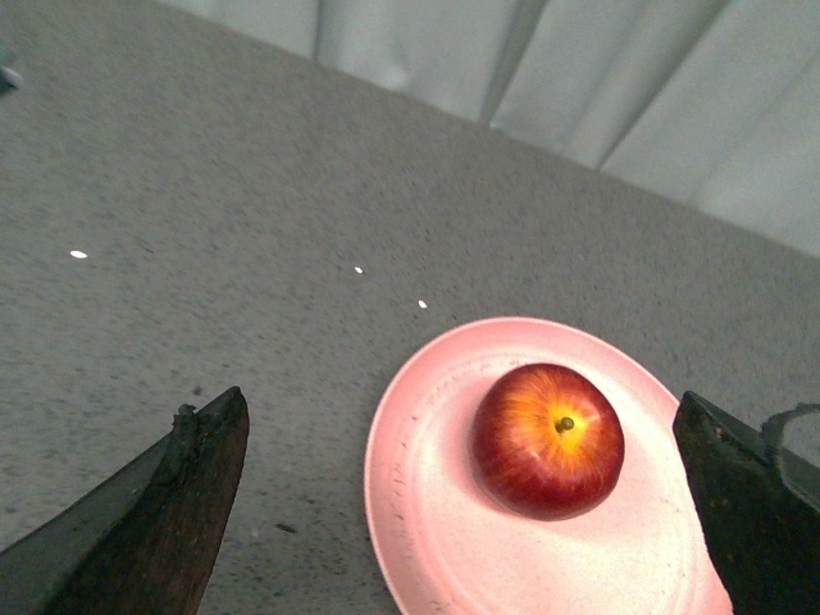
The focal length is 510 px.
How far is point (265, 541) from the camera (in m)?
0.257
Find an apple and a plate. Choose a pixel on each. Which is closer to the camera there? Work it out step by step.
Apple: pixel (547, 437), depth ~ 24.6 cm
Plate: pixel (424, 527), depth ~ 27.2 cm
Comparison: 24.6 < 27.2
Closer: apple
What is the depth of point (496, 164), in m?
0.503
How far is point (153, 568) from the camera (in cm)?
7.0
